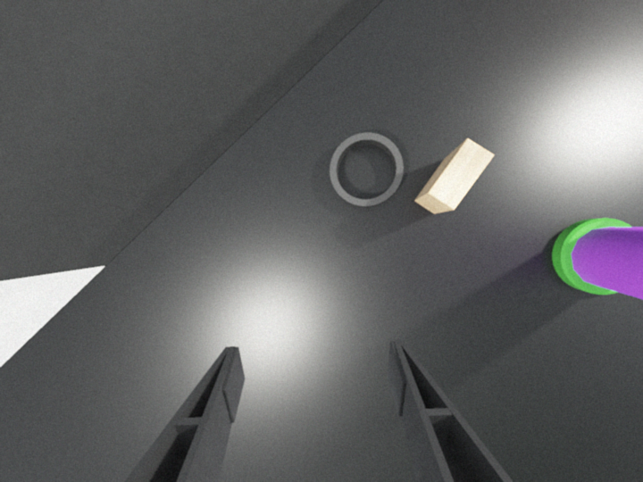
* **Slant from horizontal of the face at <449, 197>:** 0°
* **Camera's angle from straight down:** 9°
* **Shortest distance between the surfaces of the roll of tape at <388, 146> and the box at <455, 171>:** 2.8cm
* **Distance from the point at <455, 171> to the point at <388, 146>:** 10.4cm
